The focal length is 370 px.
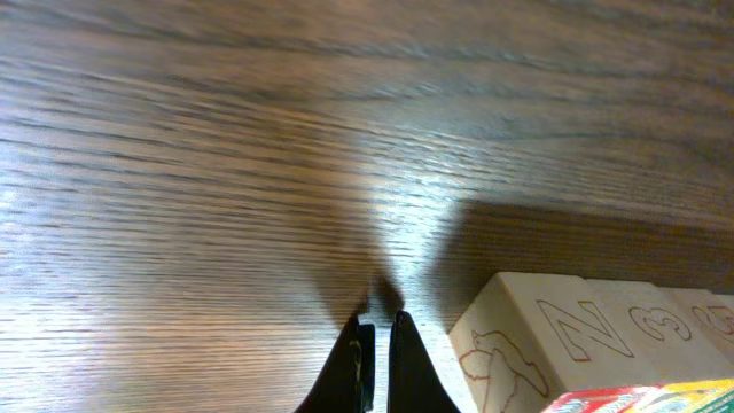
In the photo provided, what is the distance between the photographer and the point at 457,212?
0.251ft

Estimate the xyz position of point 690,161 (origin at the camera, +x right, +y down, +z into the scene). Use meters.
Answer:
(0.070, -0.010, 0.080)

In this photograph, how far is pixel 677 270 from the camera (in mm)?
109

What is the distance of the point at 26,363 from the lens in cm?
8.1

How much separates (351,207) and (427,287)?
33 millimetres

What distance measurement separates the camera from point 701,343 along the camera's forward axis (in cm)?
9.7

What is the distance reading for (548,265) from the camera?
0.310 feet

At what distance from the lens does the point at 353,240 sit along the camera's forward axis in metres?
0.076

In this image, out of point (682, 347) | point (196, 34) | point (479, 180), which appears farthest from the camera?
point (682, 347)

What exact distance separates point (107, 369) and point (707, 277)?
17.1 cm

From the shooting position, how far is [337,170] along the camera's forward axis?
0.212 ft

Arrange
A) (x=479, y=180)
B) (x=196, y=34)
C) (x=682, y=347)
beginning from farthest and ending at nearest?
(x=682, y=347) → (x=479, y=180) → (x=196, y=34)

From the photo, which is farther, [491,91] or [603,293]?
[603,293]

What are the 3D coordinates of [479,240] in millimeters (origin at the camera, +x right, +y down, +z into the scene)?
(25, 7, 83)

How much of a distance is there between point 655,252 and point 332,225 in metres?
0.090

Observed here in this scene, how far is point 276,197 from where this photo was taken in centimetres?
6.6

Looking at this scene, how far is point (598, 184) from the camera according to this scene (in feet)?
0.260

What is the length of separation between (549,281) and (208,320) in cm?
8.3

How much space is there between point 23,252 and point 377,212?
0.203 ft

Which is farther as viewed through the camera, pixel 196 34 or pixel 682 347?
pixel 682 347

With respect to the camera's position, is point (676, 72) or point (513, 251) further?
point (513, 251)

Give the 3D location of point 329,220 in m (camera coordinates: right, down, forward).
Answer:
(-0.007, 0.003, 0.072)

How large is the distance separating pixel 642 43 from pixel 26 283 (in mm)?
115
